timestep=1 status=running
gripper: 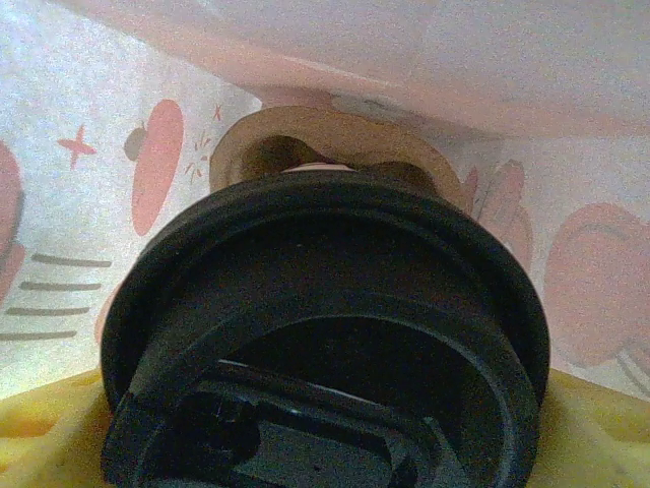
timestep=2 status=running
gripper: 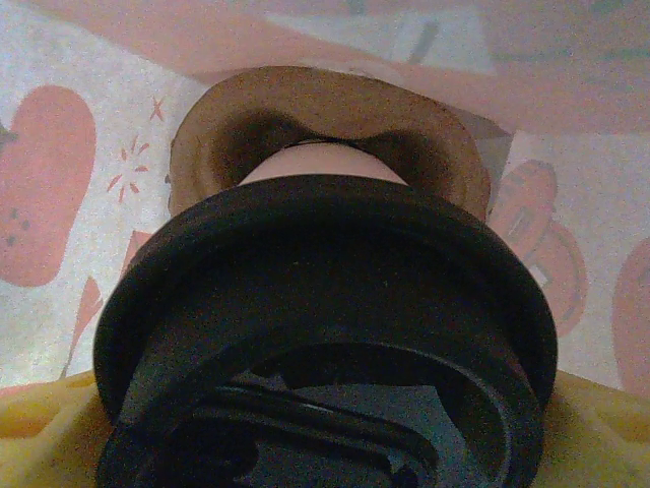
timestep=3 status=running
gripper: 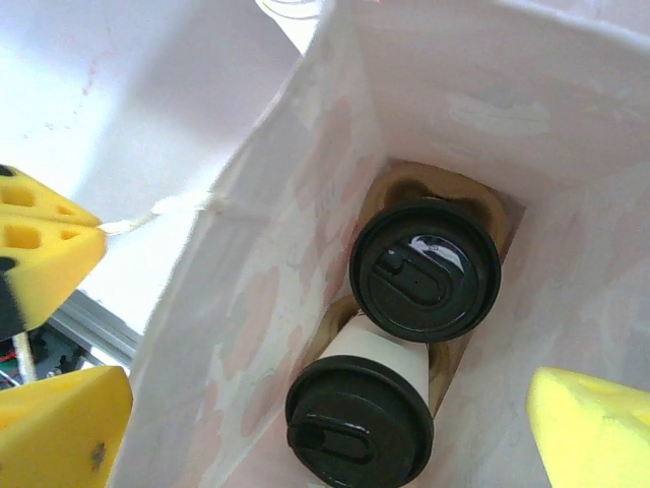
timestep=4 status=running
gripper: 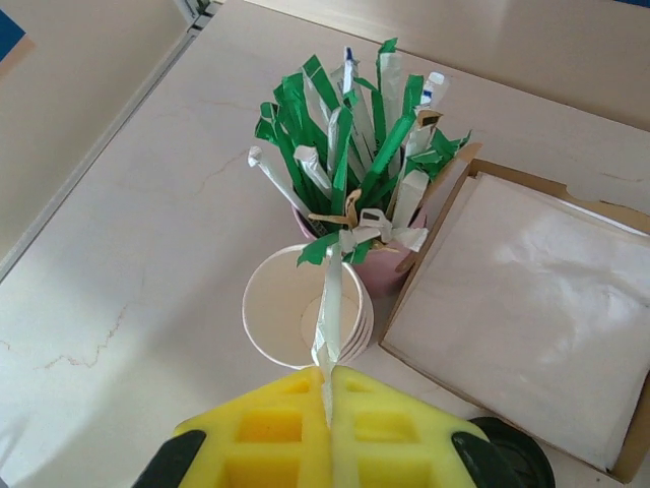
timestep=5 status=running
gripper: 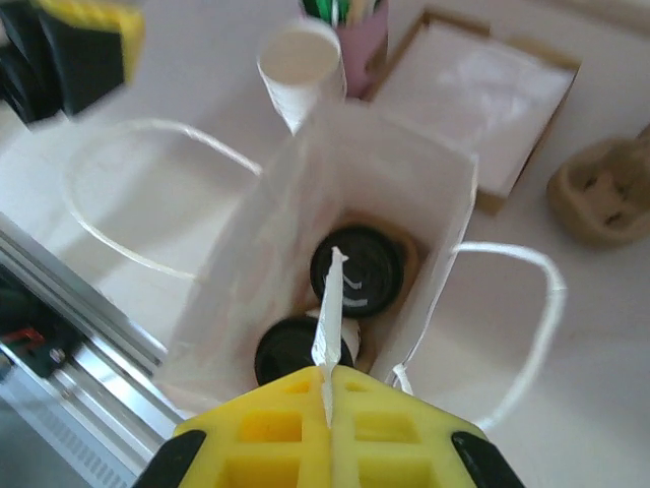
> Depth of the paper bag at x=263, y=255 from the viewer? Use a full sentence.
The z-distance from the camera to the paper bag at x=263, y=255 is 320 millimeters.
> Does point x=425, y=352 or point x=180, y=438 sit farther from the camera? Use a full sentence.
Depth comparison of point x=425, y=352 and point x=180, y=438: the farther is point x=425, y=352.
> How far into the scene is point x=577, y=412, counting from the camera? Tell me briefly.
Point x=577, y=412 appears at a camera distance of 417 millimeters.
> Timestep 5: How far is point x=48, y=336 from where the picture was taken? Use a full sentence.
Seen from the camera, point x=48, y=336 lies at a depth of 512 millimeters.
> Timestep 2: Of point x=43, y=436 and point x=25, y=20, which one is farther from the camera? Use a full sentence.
Given point x=25, y=20 and point x=43, y=436, the farther one from the lens is point x=25, y=20.
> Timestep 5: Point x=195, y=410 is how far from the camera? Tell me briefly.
The camera sees point x=195, y=410 at a depth of 228 millimeters.
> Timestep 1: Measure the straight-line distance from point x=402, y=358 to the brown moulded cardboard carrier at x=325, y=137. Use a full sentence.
The real-world distance between point x=402, y=358 and the brown moulded cardboard carrier at x=325, y=137 is approximately 85 millimeters.
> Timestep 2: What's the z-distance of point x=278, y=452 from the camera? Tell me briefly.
The range from the camera to point x=278, y=452 is 71 millimeters.
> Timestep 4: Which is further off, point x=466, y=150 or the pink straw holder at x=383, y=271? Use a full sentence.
When point x=466, y=150 and the pink straw holder at x=383, y=271 are compared by camera distance, the farther is the pink straw holder at x=383, y=271.
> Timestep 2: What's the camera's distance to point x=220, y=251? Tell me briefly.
The picture puts point x=220, y=251 at a depth of 70 millimeters.
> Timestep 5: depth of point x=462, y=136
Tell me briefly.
From the lens, point x=462, y=136 is about 498 millimeters away.
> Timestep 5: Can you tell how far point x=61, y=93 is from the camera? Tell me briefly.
The z-distance from the camera to point x=61, y=93 is 211 millimeters.
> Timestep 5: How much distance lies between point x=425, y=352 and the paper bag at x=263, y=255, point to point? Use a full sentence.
The segment joining point x=425, y=352 and the paper bag at x=263, y=255 has a length of 242 millimeters.
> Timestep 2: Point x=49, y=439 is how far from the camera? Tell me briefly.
The z-distance from the camera to point x=49, y=439 is 69 millimeters.
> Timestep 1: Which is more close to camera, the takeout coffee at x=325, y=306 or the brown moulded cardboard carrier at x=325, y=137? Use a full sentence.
Between the takeout coffee at x=325, y=306 and the brown moulded cardboard carrier at x=325, y=137, the lens is nearest to the takeout coffee.
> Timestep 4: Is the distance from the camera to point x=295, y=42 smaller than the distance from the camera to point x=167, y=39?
yes
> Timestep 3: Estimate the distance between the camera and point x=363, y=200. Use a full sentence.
The distance between the camera and point x=363, y=200 comes out to 301 millimeters.
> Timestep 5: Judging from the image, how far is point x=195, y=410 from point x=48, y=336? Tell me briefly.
Point x=195, y=410 and point x=48, y=336 are 401 millimeters apart.
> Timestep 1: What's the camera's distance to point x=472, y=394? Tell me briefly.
The depth at point x=472, y=394 is 76 millimeters.
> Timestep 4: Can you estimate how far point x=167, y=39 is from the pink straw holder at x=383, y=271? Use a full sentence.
The distance from the pink straw holder at x=383, y=271 to point x=167, y=39 is 596 millimeters.
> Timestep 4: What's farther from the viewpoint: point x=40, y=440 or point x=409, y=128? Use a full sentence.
Of point x=40, y=440 and point x=409, y=128, the more remote from the camera is point x=40, y=440.
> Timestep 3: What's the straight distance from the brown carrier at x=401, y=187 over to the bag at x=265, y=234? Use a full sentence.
As the crow flies, the brown carrier at x=401, y=187 to the bag at x=265, y=234 is 178 millimeters.
